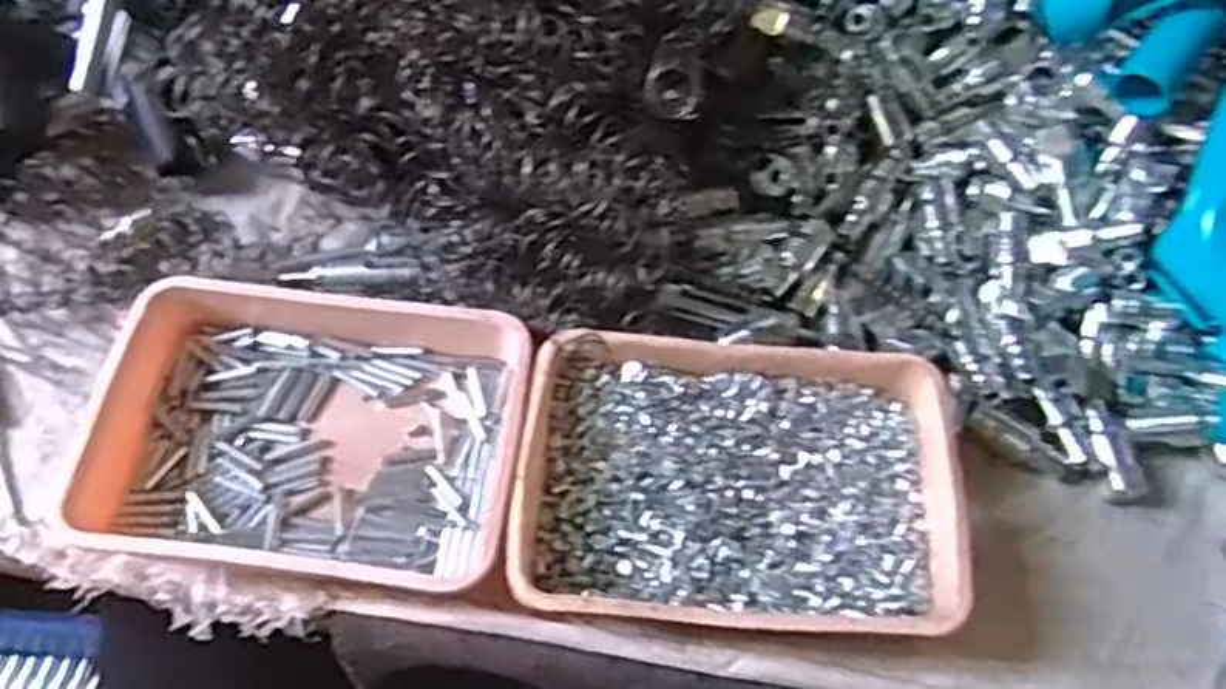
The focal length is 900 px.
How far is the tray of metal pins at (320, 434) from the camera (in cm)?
43.8
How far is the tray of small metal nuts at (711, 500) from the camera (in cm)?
43.0
